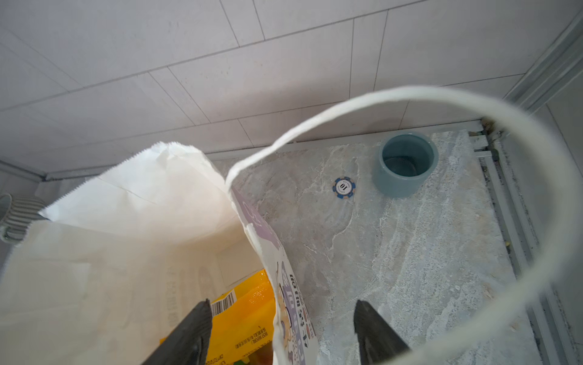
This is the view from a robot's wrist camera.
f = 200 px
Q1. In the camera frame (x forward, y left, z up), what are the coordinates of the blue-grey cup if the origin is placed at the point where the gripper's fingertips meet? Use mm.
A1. (256, -216, 101)

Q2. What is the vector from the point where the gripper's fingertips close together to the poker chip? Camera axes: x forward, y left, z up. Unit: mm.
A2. (280, -117, 65)

